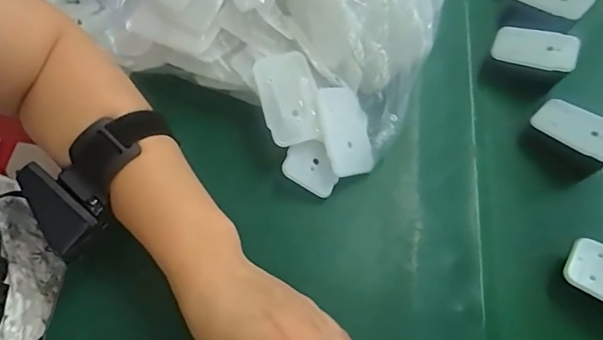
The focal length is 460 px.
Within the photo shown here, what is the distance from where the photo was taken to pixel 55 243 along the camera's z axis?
0.940 feet

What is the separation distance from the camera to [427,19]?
0.346 meters

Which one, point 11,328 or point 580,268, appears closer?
point 11,328

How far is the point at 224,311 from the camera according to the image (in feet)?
0.835

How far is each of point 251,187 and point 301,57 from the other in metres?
0.107

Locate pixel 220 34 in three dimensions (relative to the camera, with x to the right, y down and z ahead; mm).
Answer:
(-62, -103, 352)

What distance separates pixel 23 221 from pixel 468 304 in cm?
33.7

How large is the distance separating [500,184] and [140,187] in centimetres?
28.6

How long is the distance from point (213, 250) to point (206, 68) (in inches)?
5.83

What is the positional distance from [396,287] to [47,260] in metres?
0.257

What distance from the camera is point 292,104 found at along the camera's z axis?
1.147 feet

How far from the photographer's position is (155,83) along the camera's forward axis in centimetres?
36.7

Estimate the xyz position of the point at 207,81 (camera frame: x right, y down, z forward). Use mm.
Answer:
(-73, -69, 362)

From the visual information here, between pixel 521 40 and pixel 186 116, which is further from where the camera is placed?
pixel 521 40

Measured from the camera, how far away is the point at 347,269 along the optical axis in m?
0.337

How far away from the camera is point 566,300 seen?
1.149ft

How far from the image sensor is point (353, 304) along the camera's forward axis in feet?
1.095

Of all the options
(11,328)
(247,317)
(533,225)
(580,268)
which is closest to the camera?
(247,317)

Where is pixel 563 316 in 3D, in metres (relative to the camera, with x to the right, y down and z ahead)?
(0.195, 0.109, 0.344)

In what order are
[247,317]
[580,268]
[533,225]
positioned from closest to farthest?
1. [247,317]
2. [580,268]
3. [533,225]

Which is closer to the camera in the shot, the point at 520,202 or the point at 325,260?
the point at 325,260

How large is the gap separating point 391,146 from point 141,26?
21.5cm

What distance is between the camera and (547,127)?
37.7 cm
